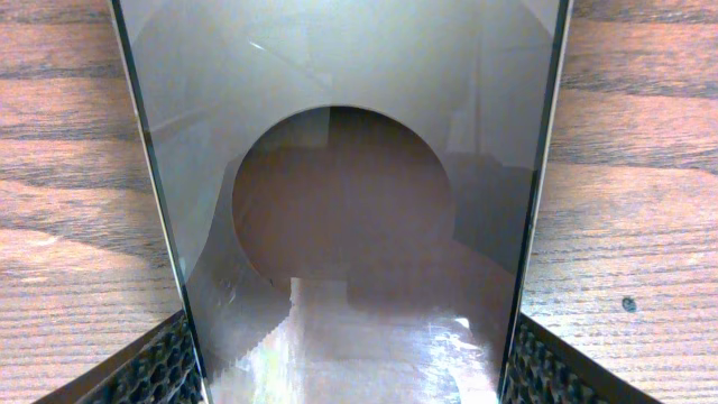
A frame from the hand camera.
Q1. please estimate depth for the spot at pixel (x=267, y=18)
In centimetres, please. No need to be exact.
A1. 6 centimetres or so.

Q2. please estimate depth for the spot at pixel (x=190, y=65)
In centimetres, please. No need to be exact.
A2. 6 centimetres or so.

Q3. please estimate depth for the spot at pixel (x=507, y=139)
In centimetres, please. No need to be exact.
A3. 7 centimetres or so.

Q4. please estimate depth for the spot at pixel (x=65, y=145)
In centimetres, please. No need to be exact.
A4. 8 centimetres or so.

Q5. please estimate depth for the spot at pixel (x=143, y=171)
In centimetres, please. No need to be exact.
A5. 8 centimetres or so.

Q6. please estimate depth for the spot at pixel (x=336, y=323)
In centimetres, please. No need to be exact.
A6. 9 centimetres or so.

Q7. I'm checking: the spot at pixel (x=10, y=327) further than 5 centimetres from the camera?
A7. yes

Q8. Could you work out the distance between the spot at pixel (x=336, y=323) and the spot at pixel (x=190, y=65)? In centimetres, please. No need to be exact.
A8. It comes to 6 centimetres.

